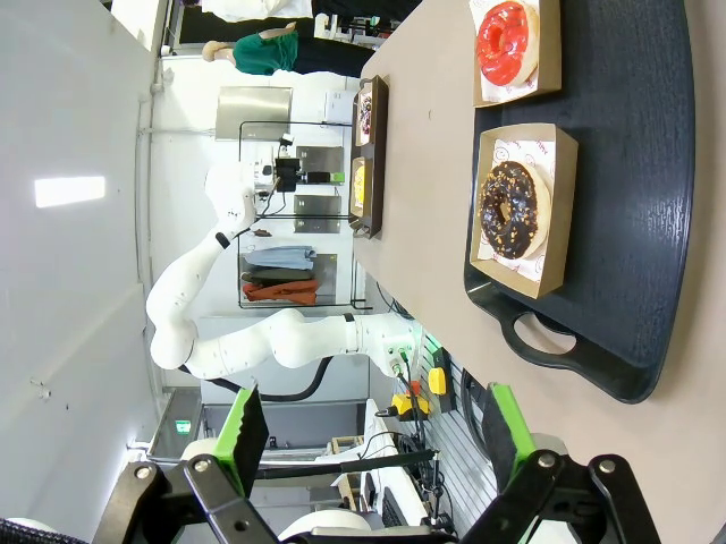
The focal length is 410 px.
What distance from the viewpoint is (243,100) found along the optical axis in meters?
4.394

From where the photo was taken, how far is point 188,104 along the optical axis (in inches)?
168.25

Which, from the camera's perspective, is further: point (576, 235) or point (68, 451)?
point (68, 451)

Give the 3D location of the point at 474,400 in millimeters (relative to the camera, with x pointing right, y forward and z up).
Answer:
(224, 787, -240)

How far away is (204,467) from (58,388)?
3.067 m

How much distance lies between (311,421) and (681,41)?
194.97 inches

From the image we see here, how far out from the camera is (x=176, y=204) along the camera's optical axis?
14.364ft

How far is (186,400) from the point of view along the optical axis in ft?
15.448

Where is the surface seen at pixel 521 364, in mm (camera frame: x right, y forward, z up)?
(166, 407, -88)

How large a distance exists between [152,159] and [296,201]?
1.822 metres

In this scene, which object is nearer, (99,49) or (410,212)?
(410,212)

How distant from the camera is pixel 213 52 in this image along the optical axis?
294.6 cm

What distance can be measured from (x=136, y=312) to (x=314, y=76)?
3.404 metres

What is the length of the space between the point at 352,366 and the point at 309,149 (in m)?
2.592

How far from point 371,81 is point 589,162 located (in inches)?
28.98

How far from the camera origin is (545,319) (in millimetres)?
360

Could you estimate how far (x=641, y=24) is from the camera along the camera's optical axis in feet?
0.682

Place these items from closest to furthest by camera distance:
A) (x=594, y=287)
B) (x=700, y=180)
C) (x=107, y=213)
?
(x=700, y=180), (x=594, y=287), (x=107, y=213)

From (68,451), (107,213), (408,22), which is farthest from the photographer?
(107,213)

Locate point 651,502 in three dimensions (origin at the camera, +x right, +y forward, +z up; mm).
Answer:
(209, 215, -161)

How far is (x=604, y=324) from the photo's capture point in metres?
0.284

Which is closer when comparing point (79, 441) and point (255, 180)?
point (255, 180)

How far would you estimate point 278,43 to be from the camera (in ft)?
9.028
